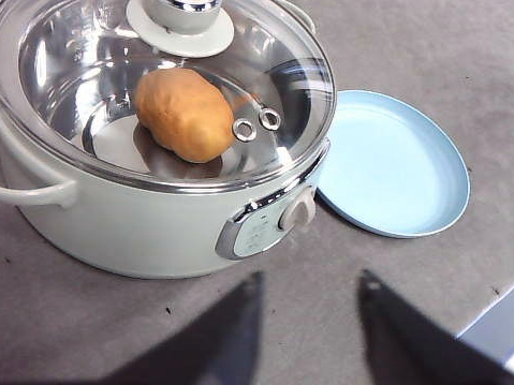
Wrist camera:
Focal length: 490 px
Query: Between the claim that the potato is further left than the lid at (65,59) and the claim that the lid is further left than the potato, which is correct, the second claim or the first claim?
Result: the second claim
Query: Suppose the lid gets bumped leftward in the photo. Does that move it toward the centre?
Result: no
